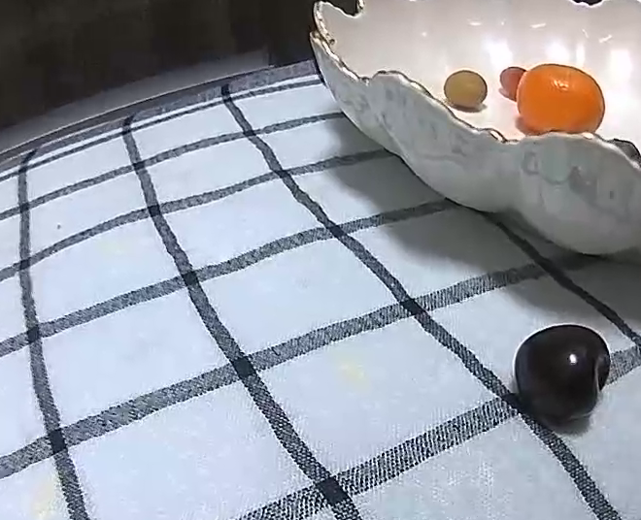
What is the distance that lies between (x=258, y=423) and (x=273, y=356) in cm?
2.7

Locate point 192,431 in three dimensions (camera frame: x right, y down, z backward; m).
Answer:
(-0.036, 0.047, -0.160)

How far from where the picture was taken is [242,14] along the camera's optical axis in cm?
60.3

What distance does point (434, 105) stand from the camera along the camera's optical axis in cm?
17.9

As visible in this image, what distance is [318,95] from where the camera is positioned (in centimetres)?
35.6

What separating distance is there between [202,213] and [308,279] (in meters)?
0.07

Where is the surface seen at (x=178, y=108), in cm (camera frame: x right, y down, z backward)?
(-8.6, -9.8, -35.8)

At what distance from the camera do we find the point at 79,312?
0.21 m

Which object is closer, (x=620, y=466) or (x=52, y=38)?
(x=620, y=466)

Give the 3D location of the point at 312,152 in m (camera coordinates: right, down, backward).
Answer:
(-0.004, -0.054, -0.295)

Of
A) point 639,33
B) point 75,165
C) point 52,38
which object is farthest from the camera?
point 52,38

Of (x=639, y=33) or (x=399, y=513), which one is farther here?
(x=639, y=33)

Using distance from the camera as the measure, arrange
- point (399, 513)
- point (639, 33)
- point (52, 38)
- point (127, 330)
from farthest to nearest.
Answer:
point (52, 38), point (639, 33), point (127, 330), point (399, 513)

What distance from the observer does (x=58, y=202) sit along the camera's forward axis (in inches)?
10.86

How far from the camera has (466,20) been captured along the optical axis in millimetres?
355

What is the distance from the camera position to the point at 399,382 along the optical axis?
0.17 metres

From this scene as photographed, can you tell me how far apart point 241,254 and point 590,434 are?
0.14 metres

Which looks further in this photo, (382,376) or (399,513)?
(382,376)

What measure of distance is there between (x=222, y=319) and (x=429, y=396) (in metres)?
0.07

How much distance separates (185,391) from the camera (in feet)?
0.57

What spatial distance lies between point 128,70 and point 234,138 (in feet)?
1.09

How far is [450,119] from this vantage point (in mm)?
180

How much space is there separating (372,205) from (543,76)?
11.7cm
